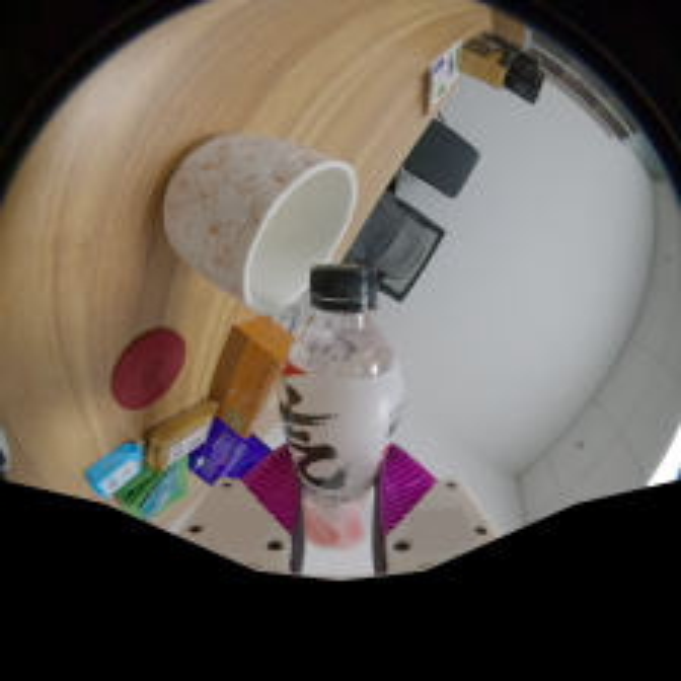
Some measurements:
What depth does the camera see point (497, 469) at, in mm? Approximately 1627 millimetres.
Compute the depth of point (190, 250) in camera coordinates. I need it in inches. Estimated at 4.2 inches.
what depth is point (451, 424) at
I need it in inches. It's roughly 66.6 inches from the lens.
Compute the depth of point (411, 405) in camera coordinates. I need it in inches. Looks like 68.1 inches.
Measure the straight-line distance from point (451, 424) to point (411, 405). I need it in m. Roughly 0.329 metres in a straight line.
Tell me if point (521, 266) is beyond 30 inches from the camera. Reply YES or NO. YES
